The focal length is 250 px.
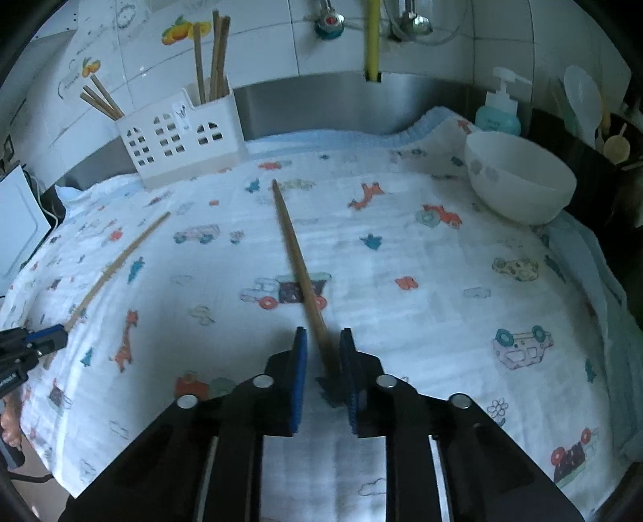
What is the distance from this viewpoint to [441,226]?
0.184 metres

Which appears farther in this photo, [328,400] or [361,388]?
[328,400]

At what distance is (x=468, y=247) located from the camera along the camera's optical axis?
0.166 m

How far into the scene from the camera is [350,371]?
0.086 m

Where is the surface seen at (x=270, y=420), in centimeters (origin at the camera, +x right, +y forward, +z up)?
(-1.6, 6.6, -4.6)

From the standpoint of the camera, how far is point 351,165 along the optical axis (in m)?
0.274

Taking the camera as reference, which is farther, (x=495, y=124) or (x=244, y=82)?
(x=244, y=82)

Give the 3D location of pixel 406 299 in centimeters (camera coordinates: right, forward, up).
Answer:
(5.2, 14.2, -1.6)

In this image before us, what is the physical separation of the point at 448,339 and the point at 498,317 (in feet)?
0.136

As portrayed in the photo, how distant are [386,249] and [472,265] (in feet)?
0.213

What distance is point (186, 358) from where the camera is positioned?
12.8 centimetres

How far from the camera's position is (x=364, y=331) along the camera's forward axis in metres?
0.131

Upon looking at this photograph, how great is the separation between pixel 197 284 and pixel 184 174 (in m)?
0.249

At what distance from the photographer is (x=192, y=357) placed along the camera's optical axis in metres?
0.129

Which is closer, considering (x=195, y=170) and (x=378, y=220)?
(x=378, y=220)

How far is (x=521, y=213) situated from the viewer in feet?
0.531

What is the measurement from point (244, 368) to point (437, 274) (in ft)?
0.437

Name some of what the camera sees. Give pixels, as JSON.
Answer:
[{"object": "white bowl", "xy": [520, 177]}]
